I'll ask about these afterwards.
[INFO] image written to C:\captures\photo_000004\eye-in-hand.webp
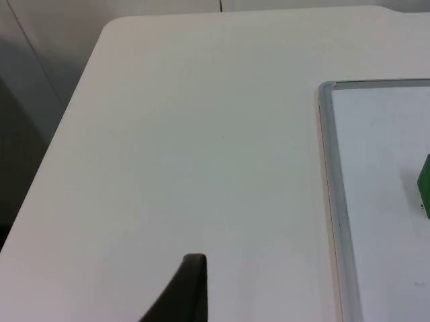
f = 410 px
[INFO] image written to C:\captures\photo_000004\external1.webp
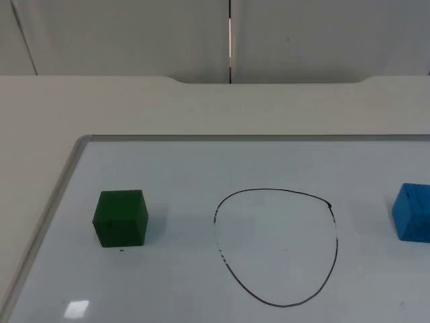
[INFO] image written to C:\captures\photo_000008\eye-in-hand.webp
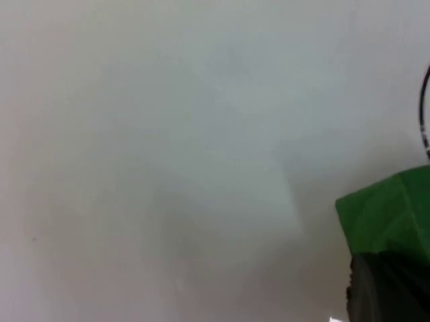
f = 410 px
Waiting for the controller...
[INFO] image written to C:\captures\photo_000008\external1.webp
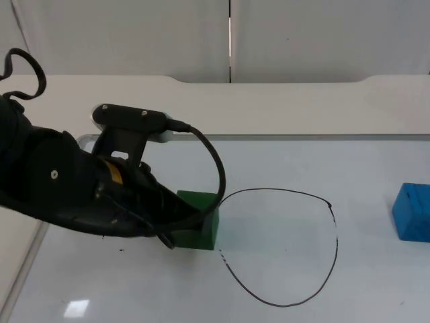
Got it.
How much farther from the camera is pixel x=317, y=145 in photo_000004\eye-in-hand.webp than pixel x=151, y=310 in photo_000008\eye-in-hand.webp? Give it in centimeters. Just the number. 35.9
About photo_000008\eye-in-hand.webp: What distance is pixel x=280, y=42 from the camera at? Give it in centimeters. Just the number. 17.7
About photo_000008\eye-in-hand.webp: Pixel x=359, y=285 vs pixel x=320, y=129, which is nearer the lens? pixel x=359, y=285
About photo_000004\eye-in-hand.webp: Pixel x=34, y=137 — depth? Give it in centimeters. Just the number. 103.6
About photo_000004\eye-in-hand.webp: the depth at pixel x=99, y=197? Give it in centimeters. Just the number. 47.7
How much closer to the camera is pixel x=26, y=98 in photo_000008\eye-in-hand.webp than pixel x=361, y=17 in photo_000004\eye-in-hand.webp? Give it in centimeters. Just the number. 51.8
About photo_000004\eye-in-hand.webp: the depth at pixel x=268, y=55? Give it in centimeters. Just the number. 63.4
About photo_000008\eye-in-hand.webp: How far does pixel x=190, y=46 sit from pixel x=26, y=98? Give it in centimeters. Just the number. 6.9
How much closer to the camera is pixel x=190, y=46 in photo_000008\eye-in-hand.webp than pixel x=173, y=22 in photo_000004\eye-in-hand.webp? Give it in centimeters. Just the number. 55.3
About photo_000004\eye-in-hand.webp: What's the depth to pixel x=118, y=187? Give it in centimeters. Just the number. 48.6
